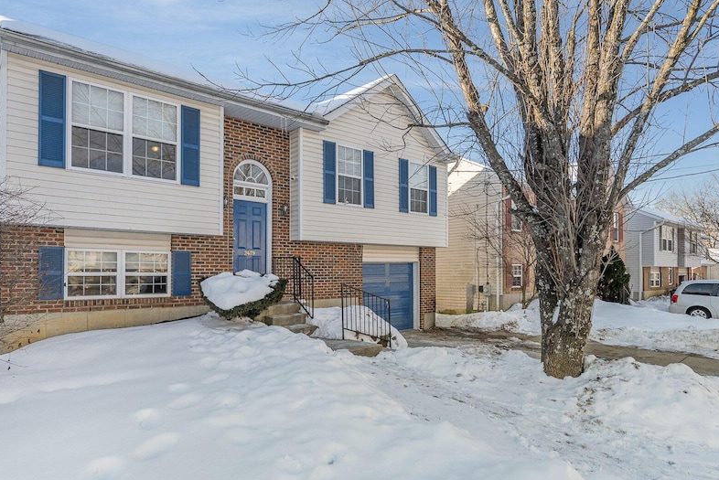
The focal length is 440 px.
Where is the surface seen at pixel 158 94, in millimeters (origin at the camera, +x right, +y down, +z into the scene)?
(-4061, -2920, 8818)

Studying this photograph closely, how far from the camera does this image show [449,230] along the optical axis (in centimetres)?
2078

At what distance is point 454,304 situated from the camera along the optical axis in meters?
20.0

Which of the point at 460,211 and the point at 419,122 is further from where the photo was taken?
the point at 460,211

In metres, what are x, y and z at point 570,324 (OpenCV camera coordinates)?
(2.99, 1.21, 6.37)

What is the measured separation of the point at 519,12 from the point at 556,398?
18.1ft

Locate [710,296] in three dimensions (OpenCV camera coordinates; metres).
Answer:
(12.39, 2.06, 16.23)

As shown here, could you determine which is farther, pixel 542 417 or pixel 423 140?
pixel 423 140

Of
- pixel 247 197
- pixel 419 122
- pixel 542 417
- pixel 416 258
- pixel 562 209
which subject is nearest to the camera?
pixel 542 417

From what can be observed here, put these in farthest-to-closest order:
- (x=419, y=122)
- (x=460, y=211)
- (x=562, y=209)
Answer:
(x=460, y=211) > (x=419, y=122) > (x=562, y=209)

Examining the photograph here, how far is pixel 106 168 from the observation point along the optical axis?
815 cm

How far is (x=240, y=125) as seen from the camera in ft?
34.7

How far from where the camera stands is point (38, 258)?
24.7ft

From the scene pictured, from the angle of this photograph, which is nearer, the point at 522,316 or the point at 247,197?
the point at 247,197

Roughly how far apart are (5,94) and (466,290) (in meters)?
17.1

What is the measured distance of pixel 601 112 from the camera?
637cm

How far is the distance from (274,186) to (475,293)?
38.1 feet

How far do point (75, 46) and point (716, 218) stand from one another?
25948mm

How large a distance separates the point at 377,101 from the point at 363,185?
10.1 feet

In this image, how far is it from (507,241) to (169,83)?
48.0 ft

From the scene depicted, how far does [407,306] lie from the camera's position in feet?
47.2

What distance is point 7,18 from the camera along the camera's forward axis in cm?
757

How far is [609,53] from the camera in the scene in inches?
246
